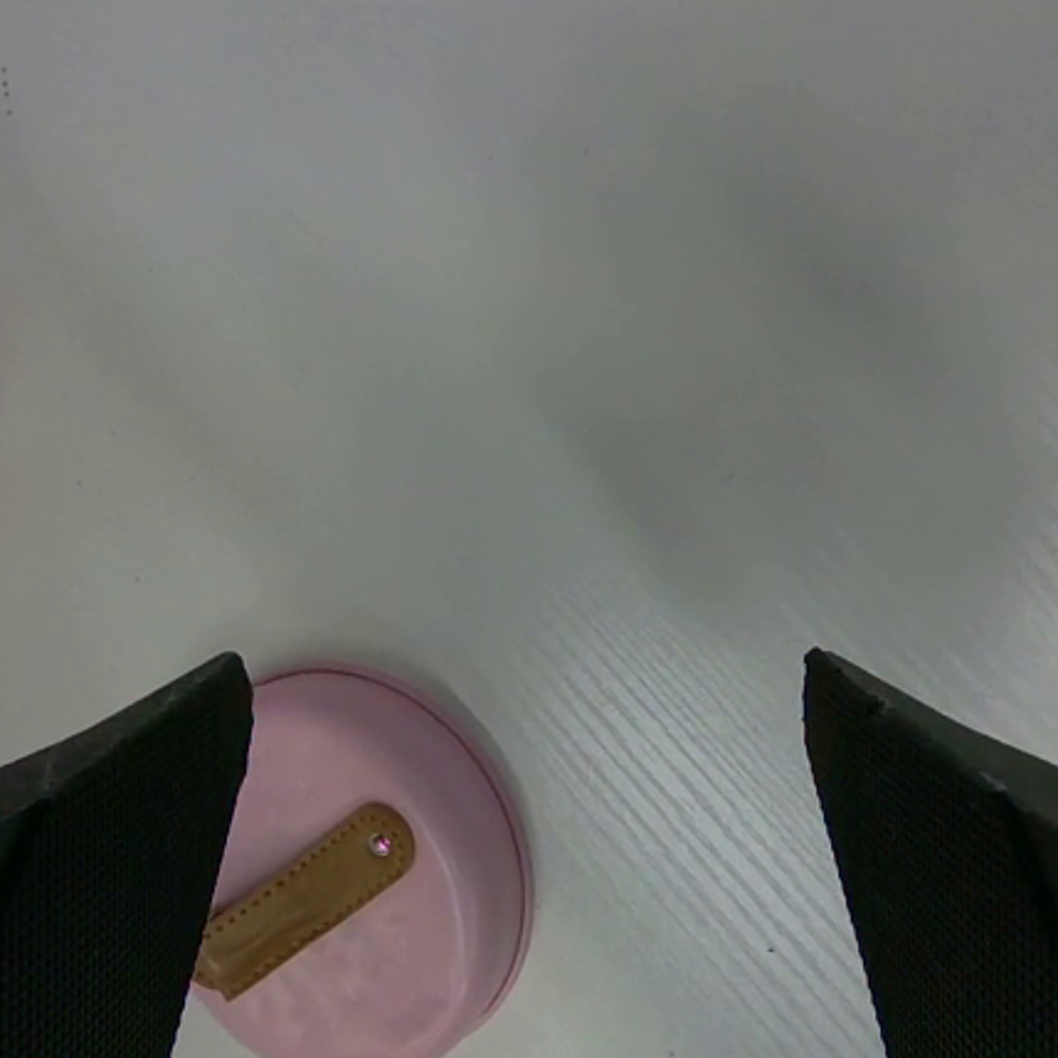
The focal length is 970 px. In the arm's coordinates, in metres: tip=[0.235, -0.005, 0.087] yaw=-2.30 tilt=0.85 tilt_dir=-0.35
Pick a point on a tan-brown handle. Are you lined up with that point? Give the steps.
Tan-brown handle: at (348, 869)
Where the gripper would land if lowered vertically: (659, 599)
Gap right in the image ≈ -0.070 m
Gap up in the image ≈ -0.065 m
Image right, in the arm's axes = (cos(yaw), sin(yaw)) = (cos(-2.30), sin(-2.30)) = (-0.666, -0.746)
Image up, in the arm's axes = (-sin(yaw), cos(yaw)) = (0.746, -0.666)
Move = gap right · image right + gap up · image up = -0.070 · (-0.666, -0.746) + (-0.065) · (0.746, -0.666) = (-0.002, 0.096) m
New position = tip + move = (0.235, -0.005) + (-0.002, 0.096) = (0.233, 0.091) m
Length of the move = √((-0.002)² + 0.096²) = 0.096 m
Lined up (within 0.02 m)? 0.096 ≥ 0.02, so no
